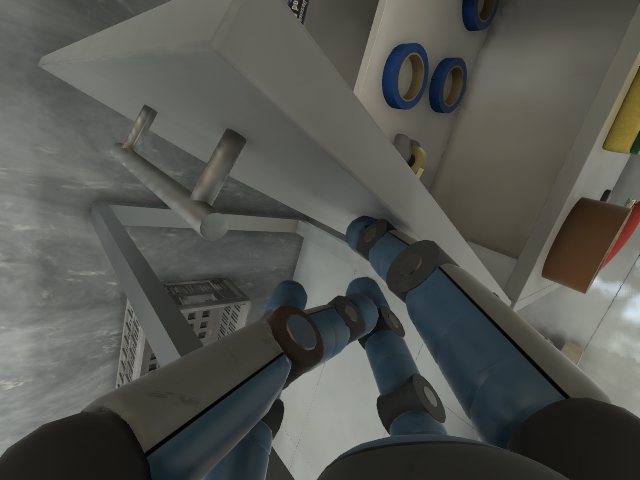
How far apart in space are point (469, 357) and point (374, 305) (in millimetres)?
97

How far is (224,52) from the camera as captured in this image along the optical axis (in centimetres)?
5.9

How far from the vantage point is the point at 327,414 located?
112.8 cm

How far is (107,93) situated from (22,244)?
59.5 cm

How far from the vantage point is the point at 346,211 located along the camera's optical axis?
19.3 cm

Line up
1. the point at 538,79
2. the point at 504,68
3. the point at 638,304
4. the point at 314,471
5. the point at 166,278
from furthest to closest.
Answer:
the point at 314,471 → the point at 166,278 → the point at 504,68 → the point at 538,79 → the point at 638,304

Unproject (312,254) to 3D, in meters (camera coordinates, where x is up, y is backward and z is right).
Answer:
(-0.056, -1.198, -0.029)

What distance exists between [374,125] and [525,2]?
893 mm

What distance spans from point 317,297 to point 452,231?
1039mm

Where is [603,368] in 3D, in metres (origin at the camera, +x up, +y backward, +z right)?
(-0.252, -0.606, 0.557)

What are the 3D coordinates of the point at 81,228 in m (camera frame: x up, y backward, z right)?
(0.027, -0.730, -0.565)

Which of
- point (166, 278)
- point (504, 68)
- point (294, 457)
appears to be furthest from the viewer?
point (294, 457)

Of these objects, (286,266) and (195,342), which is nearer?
(195,342)

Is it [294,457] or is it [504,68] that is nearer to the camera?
[504,68]

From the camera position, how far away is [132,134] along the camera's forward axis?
0.213m

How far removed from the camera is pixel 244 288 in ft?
3.702

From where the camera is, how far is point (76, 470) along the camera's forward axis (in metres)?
0.042

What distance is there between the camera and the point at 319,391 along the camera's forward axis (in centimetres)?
115.9

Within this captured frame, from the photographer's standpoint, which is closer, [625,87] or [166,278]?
[625,87]

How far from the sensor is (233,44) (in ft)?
0.195

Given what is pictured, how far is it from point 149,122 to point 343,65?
2.827ft

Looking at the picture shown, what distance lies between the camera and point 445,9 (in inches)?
24.17

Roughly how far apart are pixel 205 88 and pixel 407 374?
0.449 feet
